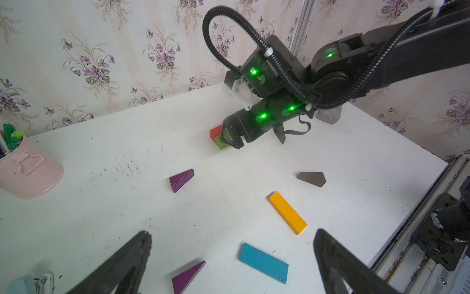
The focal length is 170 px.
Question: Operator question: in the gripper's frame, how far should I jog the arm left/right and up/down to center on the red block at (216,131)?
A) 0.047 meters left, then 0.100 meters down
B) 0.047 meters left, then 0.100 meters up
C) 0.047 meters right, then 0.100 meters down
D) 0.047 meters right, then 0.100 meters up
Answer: A) 0.047 meters left, then 0.100 meters down

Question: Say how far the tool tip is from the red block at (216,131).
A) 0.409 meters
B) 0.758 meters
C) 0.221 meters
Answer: A) 0.409 meters

